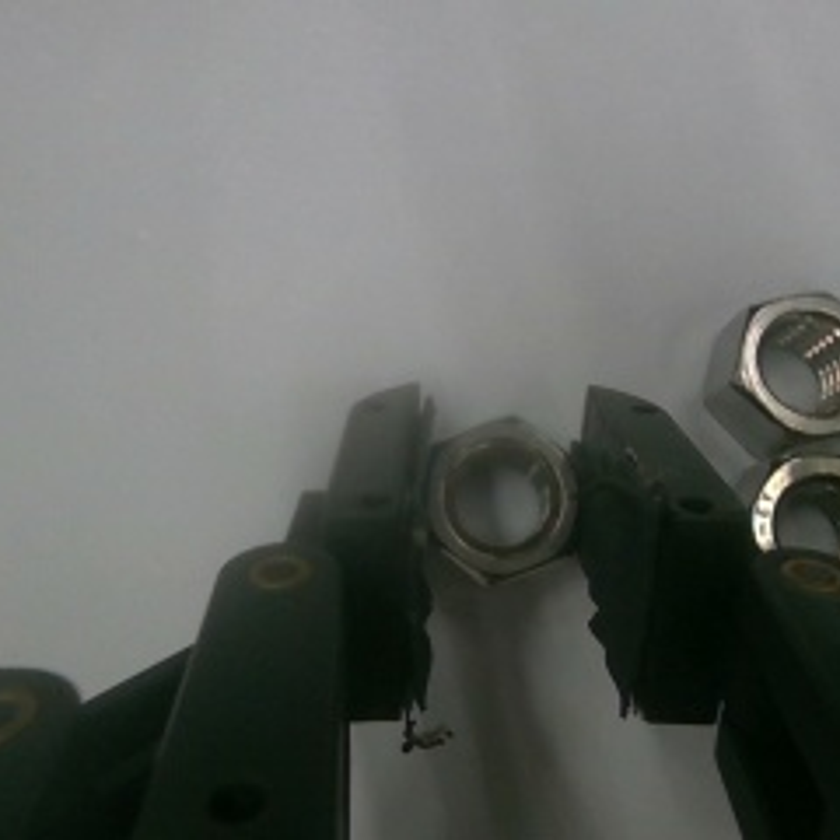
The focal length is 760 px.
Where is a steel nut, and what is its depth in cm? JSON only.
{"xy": [806, 330], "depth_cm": 11.0}
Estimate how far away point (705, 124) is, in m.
0.127
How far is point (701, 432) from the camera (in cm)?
11.4
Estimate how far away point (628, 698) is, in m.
0.079
